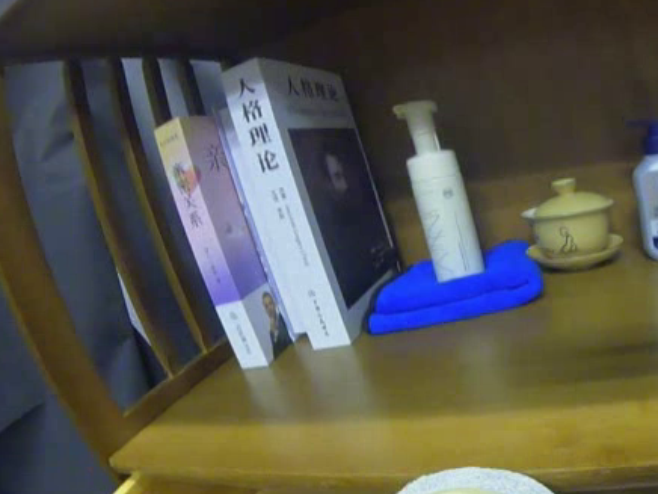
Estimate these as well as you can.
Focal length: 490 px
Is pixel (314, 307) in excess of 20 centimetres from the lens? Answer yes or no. yes
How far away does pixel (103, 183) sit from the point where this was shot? Looks like 37.6 centimetres.
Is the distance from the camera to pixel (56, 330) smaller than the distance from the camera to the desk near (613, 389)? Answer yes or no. no
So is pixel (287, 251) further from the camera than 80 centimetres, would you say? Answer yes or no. no
